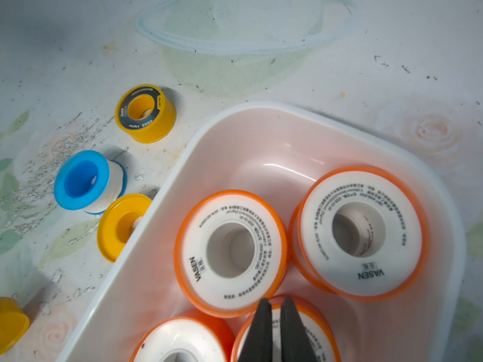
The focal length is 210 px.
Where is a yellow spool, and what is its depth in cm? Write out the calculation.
Location: (145, 114)
Edges: (126, 92), (164, 136)
Span in the image = √((164 - 126)² + (136 - 92)²) = 58 px
True span ≈ 6.0 cm
Depth = focal length × true span / span in the image = 210 × 6.0 / 58 = 21.7 cm
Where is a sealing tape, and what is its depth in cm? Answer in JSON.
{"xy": [194, 338], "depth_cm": 14.1}
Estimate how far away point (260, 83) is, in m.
0.224
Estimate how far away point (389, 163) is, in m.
0.126
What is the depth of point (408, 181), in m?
0.123
